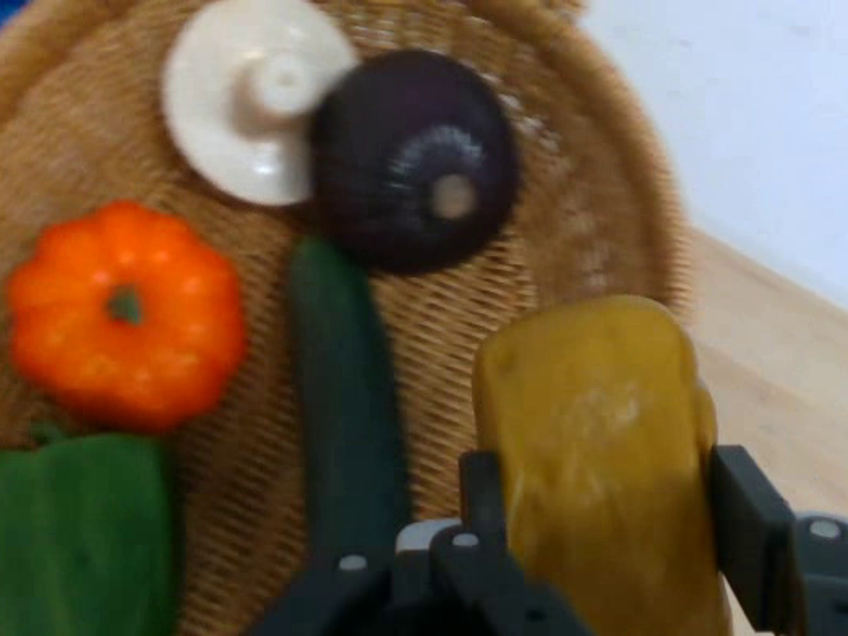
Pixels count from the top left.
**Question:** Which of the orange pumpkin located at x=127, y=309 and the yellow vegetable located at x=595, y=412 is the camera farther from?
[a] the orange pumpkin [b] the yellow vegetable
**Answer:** [a] the orange pumpkin

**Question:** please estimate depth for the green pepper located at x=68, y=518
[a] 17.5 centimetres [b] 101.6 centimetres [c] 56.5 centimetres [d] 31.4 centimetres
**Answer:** [d] 31.4 centimetres

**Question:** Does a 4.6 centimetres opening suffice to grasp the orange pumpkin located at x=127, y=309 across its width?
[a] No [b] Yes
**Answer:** [a] No

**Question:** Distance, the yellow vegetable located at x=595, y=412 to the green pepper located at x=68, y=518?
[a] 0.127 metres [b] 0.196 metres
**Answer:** [b] 0.196 metres

